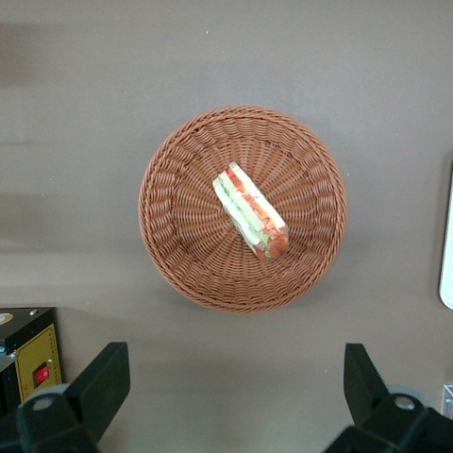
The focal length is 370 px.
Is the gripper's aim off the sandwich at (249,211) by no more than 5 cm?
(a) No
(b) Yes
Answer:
(b)
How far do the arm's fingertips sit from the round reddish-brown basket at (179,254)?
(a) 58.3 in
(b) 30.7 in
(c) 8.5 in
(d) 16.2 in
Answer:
(d)
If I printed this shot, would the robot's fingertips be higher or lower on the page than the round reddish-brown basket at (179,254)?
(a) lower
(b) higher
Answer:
(a)
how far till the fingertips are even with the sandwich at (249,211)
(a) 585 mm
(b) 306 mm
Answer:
(b)
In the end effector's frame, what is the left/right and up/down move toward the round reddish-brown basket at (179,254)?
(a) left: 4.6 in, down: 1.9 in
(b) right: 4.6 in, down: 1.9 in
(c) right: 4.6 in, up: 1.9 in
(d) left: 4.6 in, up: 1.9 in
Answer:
(a)
